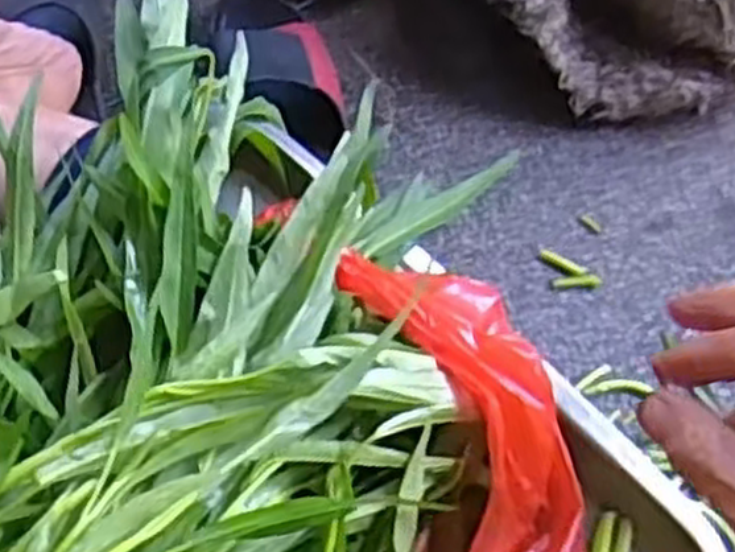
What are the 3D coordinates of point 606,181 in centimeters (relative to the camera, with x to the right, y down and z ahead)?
(16.9, -6.9, 77.8)

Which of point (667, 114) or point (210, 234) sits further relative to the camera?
point (667, 114)

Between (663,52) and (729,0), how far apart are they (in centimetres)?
5.4

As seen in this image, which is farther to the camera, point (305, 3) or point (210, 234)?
point (305, 3)

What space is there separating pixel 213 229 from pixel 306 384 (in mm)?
77

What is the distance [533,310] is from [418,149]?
0.142 metres

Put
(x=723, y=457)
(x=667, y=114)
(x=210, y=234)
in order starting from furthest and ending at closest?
(x=667, y=114)
(x=210, y=234)
(x=723, y=457)

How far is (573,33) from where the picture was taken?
756 millimetres

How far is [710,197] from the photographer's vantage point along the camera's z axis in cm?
78.2

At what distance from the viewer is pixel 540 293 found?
756mm

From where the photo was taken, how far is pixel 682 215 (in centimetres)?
77.6

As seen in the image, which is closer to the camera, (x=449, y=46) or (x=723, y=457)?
(x=723, y=457)

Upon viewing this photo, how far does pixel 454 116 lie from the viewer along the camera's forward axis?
2.564 feet

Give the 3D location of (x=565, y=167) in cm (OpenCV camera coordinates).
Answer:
(14.1, -8.0, 77.9)

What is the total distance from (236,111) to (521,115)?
0.407 meters

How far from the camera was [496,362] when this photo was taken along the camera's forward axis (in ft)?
1.220

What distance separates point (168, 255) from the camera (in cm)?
37.1

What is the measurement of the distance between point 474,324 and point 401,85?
44.0 centimetres

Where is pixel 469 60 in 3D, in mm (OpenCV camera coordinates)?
(74, -162, 785)

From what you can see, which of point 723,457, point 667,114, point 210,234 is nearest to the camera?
point 723,457

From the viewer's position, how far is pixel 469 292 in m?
0.387

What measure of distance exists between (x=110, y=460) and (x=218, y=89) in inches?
6.50

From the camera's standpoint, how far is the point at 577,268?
2.487 ft
